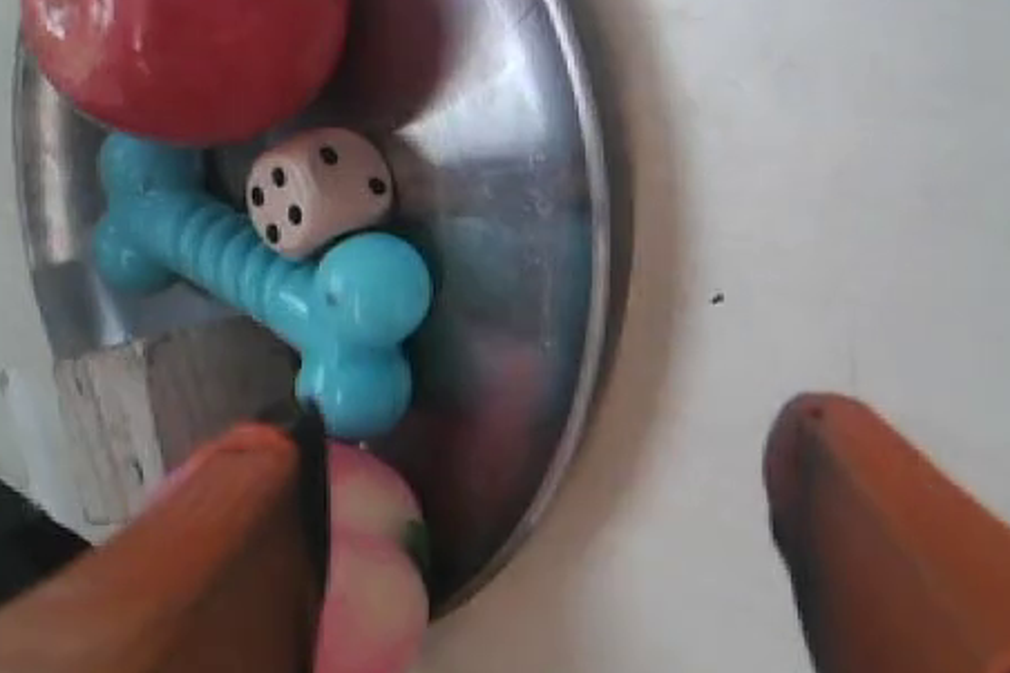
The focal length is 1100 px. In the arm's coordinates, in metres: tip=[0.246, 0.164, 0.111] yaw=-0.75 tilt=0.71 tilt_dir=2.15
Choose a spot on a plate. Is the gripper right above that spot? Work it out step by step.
Plate: pixel (510, 146)
Spot straight below the gripper: (976, 265)
Error right in the image ~ -0.111 m
Error up in the image ~ 0.012 m
Image right, in the arm's axes = (cos(yaw), sin(yaw)) = (cos(-0.75), sin(-0.75)) = (0.732, -0.682)
Image up, in the arm's axes = (-sin(yaw), cos(yaw)) = (0.682, 0.732)
Move = error right * image right + error up * image up = -0.111 * (0.732, -0.682) + 0.012 * (0.682, 0.732) = (-0.073, 0.084) m
Target = tip + move = (0.246, 0.164) + (-0.073, 0.084) = (0.173, 0.248) m
Distance to move = sqrt((-0.073)**2 + 0.084**2) = 0.111 m
Lined up (within 0.02 m)? 0.111 >= 0.02, so no
